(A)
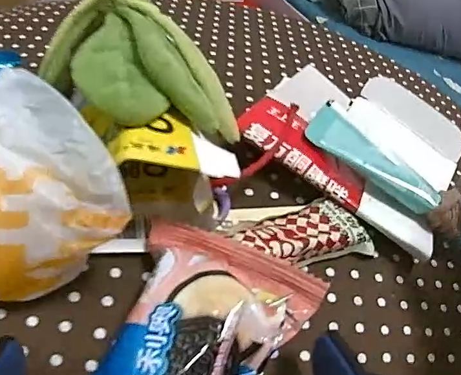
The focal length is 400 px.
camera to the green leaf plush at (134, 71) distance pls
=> 0.123 metres
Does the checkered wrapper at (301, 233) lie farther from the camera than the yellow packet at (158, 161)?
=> Yes
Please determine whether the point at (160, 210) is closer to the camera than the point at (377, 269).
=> Yes
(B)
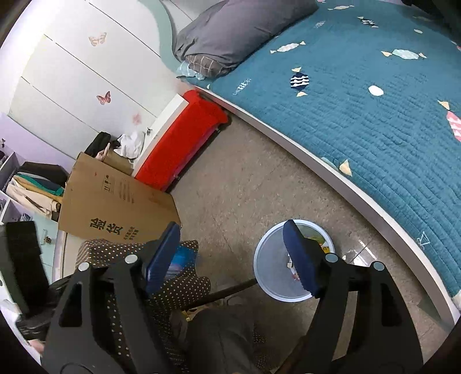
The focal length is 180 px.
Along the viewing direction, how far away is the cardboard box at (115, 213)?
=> 0.891 metres
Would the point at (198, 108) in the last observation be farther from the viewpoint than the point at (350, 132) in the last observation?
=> Yes
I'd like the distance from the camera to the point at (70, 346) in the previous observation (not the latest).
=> 0.113 metres
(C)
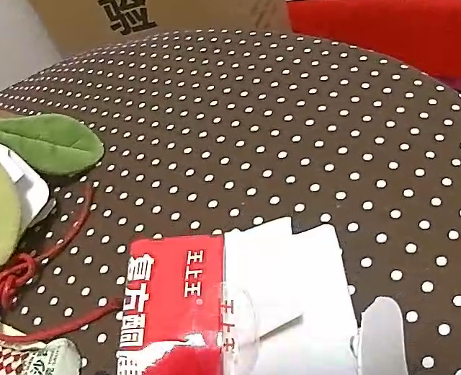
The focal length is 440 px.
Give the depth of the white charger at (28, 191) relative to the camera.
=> 0.201 metres
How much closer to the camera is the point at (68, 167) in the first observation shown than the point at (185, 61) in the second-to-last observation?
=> 0.957 metres
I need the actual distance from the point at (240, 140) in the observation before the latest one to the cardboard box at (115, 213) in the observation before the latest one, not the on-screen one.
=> 0.939 metres
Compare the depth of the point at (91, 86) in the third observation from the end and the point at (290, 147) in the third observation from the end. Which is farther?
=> The point at (290, 147) in the third observation from the end
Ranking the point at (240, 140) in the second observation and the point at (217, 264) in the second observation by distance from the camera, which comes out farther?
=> The point at (240, 140) in the second observation
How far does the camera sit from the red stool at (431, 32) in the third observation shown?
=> 1.038 metres
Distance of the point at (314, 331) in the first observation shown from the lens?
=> 0.137 metres
